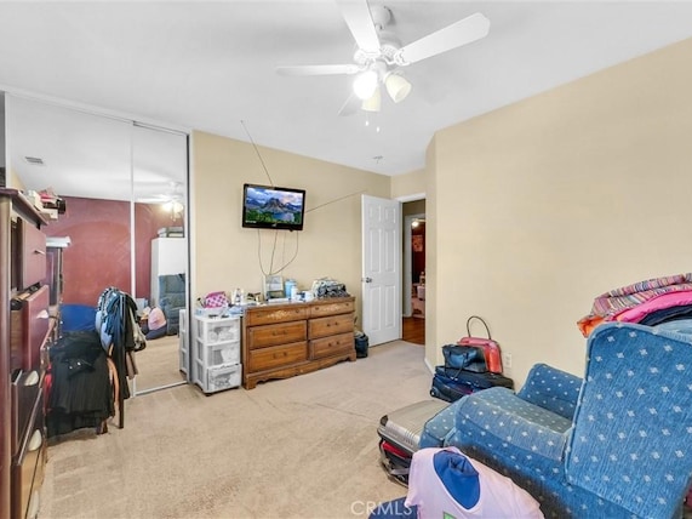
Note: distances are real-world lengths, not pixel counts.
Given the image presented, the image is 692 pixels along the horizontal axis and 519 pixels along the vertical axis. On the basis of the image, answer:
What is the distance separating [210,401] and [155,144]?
7.98ft

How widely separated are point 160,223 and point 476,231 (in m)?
3.00

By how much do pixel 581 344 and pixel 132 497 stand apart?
3.00m

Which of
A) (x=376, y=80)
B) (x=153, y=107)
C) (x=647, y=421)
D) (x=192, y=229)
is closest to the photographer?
(x=647, y=421)

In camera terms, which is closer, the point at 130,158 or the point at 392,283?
the point at 130,158

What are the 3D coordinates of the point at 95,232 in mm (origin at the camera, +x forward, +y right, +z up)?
(2720, -2196, 239)

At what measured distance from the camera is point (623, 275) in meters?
2.20

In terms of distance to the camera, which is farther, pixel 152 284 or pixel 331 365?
pixel 331 365

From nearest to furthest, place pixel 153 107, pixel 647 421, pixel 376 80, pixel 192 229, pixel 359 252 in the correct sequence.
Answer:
1. pixel 647 421
2. pixel 376 80
3. pixel 153 107
4. pixel 192 229
5. pixel 359 252

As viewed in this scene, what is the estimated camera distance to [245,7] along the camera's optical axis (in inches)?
63.7

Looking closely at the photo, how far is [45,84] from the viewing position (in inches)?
89.2

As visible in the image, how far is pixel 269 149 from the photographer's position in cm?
365

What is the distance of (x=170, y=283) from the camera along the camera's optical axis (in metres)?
3.08

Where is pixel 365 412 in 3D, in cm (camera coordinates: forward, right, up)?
(256, 15, -123)

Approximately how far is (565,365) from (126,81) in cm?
387

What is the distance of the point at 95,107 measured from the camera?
2634mm

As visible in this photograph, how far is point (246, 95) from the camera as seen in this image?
8.16ft

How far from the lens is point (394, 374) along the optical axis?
3.43 meters

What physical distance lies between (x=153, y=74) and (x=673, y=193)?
3.49 m

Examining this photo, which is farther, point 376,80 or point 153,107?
point 153,107

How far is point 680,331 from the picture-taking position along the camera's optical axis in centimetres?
93

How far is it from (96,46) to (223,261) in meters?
1.99

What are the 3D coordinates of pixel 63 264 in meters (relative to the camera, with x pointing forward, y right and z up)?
(2.55, -2.33, -0.04)
